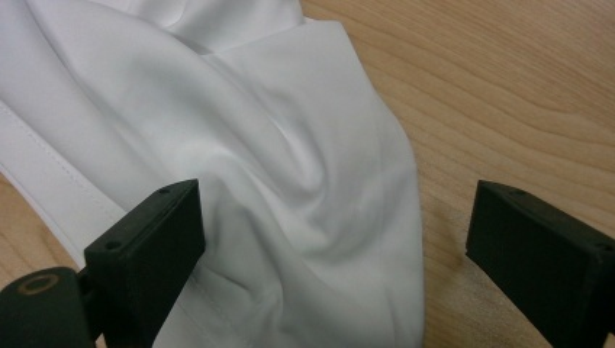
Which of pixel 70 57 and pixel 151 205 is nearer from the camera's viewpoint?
pixel 151 205

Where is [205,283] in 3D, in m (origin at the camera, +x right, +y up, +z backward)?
(-0.028, -0.030, -0.085)

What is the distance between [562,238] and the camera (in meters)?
0.061

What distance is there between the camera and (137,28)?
3.82 inches

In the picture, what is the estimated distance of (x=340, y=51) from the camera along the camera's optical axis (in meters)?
0.103

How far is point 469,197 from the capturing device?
11.2 cm

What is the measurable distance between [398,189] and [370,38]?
0.067 metres

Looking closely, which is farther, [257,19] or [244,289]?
[257,19]

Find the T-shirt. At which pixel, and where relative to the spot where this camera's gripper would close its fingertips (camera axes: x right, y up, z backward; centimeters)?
(305, 167), offset (-0.9, 0.8, 1.9)

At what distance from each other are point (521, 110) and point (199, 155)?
4.72 inches

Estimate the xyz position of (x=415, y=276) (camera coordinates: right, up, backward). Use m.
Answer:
(0.036, -0.034, -0.103)

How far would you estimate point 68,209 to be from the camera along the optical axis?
0.318 ft

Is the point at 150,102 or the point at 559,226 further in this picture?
the point at 150,102

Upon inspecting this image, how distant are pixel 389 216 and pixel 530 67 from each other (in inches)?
3.66

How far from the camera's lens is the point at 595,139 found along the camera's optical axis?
4.71 inches

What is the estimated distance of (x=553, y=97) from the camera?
0.123m

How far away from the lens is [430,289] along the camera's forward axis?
10.3 cm

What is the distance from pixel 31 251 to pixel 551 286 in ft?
0.470
